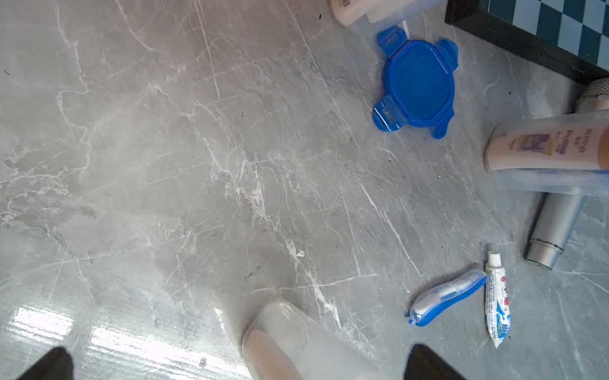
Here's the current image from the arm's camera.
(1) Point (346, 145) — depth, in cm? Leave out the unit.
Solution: 35.4
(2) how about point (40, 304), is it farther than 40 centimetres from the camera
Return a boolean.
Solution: false
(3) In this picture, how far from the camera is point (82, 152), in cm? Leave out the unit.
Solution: 23.9
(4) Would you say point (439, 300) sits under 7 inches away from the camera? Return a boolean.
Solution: false
